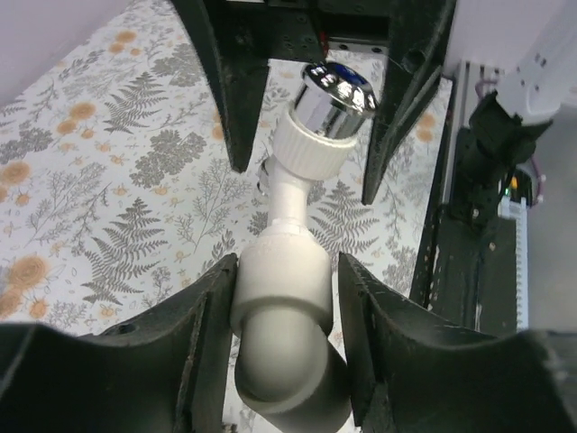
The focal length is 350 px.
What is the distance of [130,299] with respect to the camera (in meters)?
0.433

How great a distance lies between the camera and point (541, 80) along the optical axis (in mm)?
386

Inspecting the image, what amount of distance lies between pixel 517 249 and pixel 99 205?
602 mm

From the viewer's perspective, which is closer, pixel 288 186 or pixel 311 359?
pixel 311 359

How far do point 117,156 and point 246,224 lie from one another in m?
0.236

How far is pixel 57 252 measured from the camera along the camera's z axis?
45.8 cm

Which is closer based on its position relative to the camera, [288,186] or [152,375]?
[152,375]

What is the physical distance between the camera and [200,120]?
23.48 inches

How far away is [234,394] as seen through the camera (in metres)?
0.386

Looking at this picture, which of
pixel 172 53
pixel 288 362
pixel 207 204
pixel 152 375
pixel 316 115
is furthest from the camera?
pixel 172 53

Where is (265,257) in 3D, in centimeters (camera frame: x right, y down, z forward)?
(-1.0, 1.4, 12.4)

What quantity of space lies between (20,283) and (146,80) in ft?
1.299

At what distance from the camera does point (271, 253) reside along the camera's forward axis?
0.124 meters

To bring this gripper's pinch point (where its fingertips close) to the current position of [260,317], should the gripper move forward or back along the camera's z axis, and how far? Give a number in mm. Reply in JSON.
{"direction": "back", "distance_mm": 42}

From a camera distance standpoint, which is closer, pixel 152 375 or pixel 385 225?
pixel 152 375

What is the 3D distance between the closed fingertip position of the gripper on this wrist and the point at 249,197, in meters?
0.383

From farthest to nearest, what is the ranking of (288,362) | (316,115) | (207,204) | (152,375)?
(207,204) > (316,115) > (288,362) > (152,375)

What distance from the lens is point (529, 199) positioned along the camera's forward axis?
21.69 inches

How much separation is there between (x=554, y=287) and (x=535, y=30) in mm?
489

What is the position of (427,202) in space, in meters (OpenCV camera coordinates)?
(0.205, -0.023, 0.540)

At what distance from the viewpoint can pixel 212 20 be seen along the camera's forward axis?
16.4 centimetres

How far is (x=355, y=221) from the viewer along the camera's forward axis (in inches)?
20.22

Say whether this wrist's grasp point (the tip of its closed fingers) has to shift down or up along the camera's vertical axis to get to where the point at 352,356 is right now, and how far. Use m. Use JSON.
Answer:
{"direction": "down", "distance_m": 0.024}

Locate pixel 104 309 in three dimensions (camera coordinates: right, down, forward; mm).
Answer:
(-230, 112, 425)

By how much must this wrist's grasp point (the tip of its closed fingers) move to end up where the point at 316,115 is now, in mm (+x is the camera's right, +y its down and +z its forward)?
(12, -64, 6)

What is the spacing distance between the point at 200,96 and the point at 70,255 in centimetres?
33.8

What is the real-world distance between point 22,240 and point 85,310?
0.142 meters
